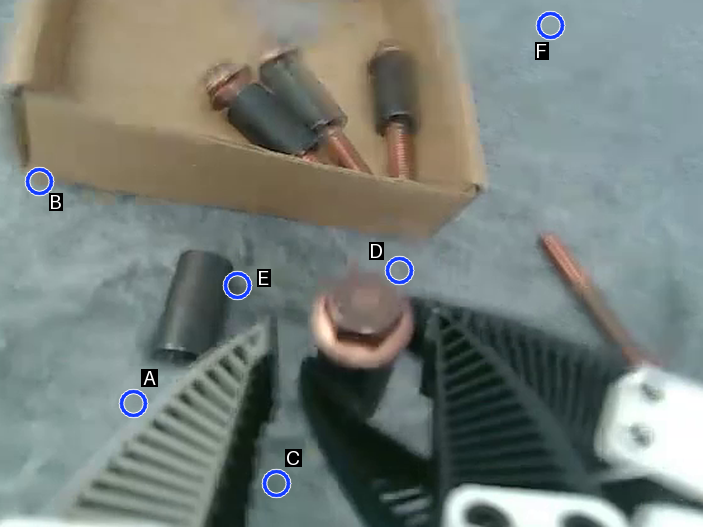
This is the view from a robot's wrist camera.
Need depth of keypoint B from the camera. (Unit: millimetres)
approximately 154 millimetres

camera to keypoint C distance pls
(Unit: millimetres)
approximately 152 millimetres

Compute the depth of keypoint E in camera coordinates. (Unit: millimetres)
approximately 167 millimetres

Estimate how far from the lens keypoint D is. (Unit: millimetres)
approximately 193 millimetres

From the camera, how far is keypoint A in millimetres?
approximately 143 millimetres

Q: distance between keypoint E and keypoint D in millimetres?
approximately 56 millimetres

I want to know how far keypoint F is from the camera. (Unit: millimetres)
approximately 277 millimetres

